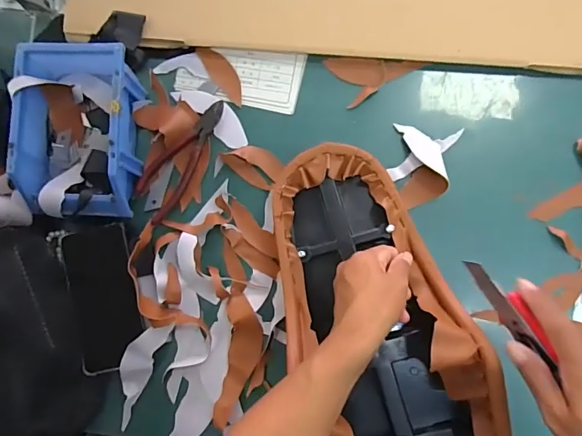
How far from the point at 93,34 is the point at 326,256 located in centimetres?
39.3

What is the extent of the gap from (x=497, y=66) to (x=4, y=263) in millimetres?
595

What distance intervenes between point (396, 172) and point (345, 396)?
0.266 meters

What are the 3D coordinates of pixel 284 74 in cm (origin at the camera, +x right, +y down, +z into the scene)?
(-1.0, -17.3, 52.6)

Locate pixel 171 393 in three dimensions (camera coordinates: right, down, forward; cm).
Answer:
(-14.0, 20.5, 48.3)

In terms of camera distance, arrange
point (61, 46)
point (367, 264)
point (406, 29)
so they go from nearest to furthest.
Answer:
point (367, 264) → point (61, 46) → point (406, 29)

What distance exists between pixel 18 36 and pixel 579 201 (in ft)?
2.473

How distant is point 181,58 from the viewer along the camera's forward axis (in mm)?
525

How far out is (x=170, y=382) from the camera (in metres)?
0.485

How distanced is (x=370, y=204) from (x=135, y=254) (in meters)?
0.266

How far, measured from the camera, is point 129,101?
0.485m

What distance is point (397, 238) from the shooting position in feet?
1.448

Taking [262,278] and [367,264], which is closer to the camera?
[367,264]

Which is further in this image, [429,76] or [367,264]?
[429,76]

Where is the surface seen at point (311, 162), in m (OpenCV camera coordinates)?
(0.020, -0.059, 0.465)

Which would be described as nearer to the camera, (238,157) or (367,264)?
(367,264)

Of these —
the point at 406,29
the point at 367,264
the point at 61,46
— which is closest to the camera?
the point at 367,264

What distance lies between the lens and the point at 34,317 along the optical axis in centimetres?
44.1

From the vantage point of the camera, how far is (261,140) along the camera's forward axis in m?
0.518

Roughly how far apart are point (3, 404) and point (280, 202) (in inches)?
13.98

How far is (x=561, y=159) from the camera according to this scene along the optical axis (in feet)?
1.691

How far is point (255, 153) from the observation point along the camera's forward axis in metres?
0.505

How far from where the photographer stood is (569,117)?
513 millimetres
